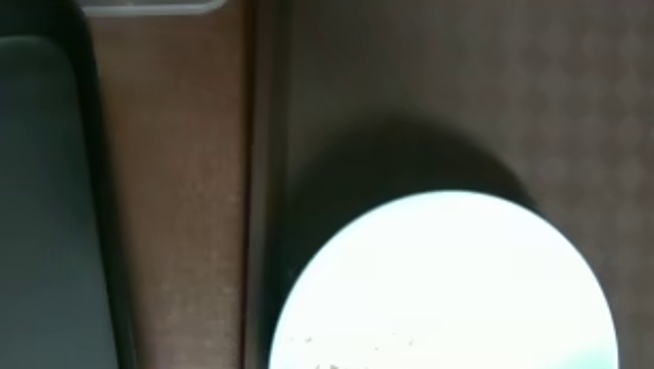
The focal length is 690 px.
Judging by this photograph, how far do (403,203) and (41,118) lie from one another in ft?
0.427

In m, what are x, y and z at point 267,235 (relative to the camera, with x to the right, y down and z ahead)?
(-0.022, 0.019, 0.258)

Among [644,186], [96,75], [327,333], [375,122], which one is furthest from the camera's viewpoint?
[644,186]

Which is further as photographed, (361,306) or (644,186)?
(644,186)

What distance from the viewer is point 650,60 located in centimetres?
30.1

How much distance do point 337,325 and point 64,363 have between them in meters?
0.098

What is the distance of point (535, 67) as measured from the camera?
0.289m

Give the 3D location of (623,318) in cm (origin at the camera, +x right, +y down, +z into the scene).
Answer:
(12.4, 5.7, 28.8)

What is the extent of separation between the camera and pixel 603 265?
288 millimetres

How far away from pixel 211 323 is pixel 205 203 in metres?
0.044

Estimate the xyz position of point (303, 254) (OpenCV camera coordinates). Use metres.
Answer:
(-0.009, 0.027, 0.261)

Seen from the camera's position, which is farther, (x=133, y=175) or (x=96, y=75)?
(x=133, y=175)

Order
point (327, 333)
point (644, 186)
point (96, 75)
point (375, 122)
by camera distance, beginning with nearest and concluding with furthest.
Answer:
point (96, 75), point (327, 333), point (375, 122), point (644, 186)

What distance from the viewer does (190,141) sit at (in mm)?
257

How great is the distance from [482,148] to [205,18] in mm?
118

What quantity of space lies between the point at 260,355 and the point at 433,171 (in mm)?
98

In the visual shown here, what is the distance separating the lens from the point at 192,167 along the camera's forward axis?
256 millimetres

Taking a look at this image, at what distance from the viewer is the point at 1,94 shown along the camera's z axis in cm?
24.3

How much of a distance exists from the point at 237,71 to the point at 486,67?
10.0 cm

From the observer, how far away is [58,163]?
24.5 cm

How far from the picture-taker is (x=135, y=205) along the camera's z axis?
9.88 inches

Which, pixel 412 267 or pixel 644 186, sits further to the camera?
pixel 644 186

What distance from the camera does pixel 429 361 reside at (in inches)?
10.07
